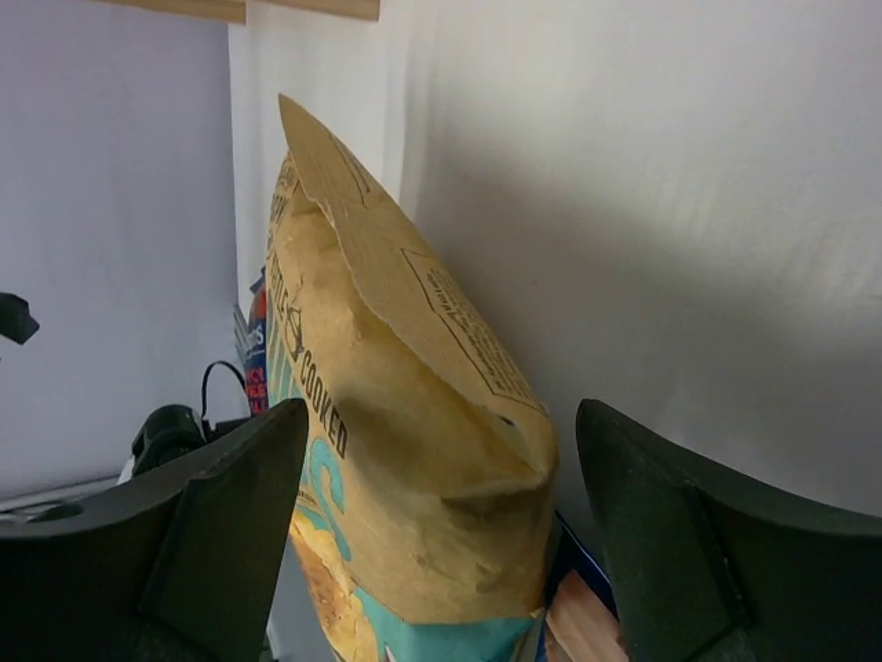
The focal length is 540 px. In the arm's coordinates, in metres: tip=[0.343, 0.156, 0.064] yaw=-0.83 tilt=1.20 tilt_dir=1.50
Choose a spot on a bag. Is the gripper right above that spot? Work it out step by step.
Bag: pixel (421, 523)
Spot straight below the gripper: (440, 407)
Offset right in the image ≈ 0.019 m (as if seen from straight overhead; perspective puts the point's pixel left of the landing spot)
Offset up in the image ≈ -0.022 m
Image right, in the arm's axes = (cos(yaw), sin(yaw)) = (cos(-0.83), sin(-0.83)) = (0.675, -0.738)
Image up, in the arm's axes = (-sin(yaw), cos(yaw)) = (0.738, 0.675)
Move = offset right * image right + offset up * image up = 0.019 * (0.675, -0.738) + (-0.022) * (0.738, 0.675) = (-0.003, -0.029) m
New position = tip + move = (0.343, 0.156) + (-0.003, -0.029) = (0.340, 0.127) m
Length of the move = sqrt((-0.003)^2 + (-0.029)^2) = 0.029 m
Lined up (within 0.02 m)? 0.029 >= 0.02, so no
